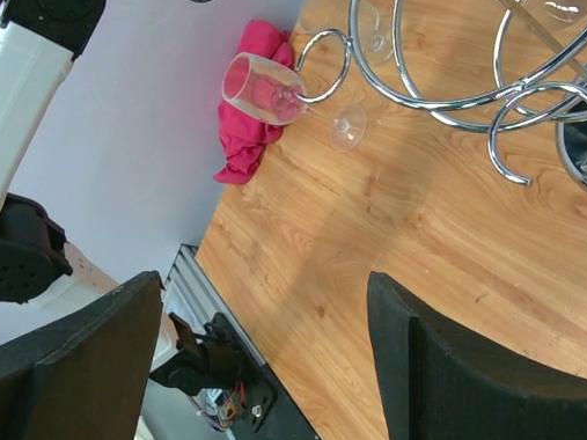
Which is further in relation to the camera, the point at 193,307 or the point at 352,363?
the point at 193,307

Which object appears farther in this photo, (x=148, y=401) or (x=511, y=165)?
(x=148, y=401)

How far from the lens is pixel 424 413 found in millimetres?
90

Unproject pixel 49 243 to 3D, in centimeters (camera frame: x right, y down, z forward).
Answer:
(-22.9, 2.2, 46.1)

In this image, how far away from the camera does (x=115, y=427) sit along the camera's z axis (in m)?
0.106

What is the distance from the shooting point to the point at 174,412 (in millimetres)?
843

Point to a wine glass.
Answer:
(265, 87)

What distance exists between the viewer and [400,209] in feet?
1.853

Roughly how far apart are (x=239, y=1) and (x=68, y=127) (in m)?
0.341

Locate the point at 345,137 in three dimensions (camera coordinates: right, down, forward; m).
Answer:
(0.068, -0.109, 0.659)

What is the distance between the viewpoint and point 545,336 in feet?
1.360

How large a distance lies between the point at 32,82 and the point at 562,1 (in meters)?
0.461

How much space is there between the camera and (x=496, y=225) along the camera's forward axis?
1.541 ft

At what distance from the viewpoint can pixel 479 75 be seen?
0.519 meters

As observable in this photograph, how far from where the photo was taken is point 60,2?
0.354 m

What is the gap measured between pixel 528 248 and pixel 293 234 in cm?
33.3

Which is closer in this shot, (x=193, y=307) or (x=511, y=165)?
(x=511, y=165)

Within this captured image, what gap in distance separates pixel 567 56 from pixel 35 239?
17.05 inches
